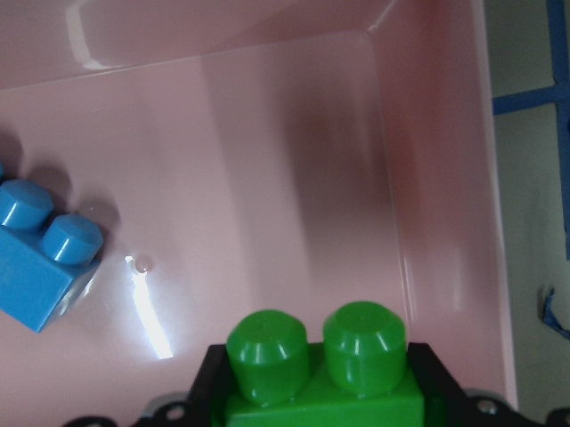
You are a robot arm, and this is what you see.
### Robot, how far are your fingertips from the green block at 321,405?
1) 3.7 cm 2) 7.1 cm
1) 3.7 cm

